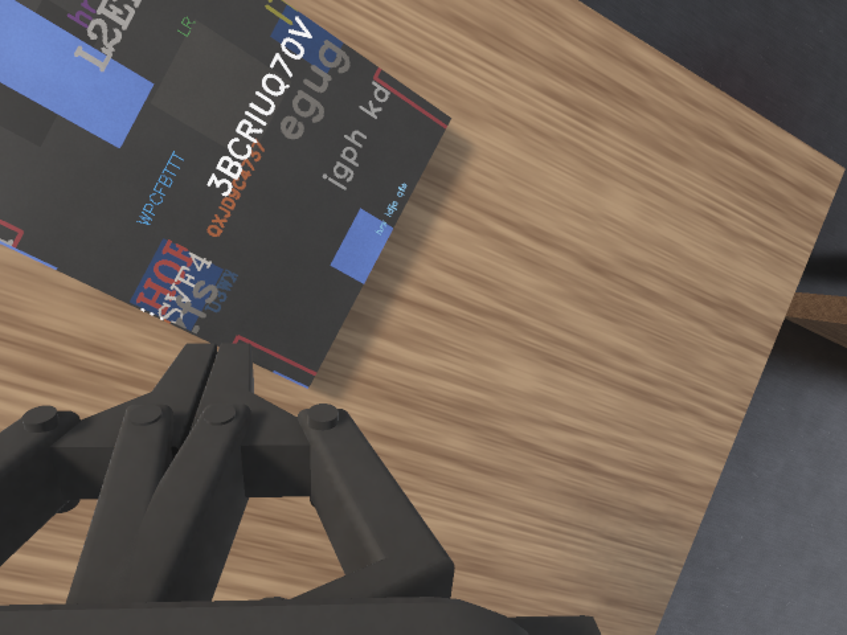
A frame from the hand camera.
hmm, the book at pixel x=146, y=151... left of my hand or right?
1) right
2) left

2

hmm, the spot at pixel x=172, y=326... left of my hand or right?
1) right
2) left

2

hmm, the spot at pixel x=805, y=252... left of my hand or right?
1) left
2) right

2

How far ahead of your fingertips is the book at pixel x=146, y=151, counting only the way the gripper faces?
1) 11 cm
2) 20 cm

1

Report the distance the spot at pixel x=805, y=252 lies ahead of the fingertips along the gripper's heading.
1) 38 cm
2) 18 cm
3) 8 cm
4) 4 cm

2

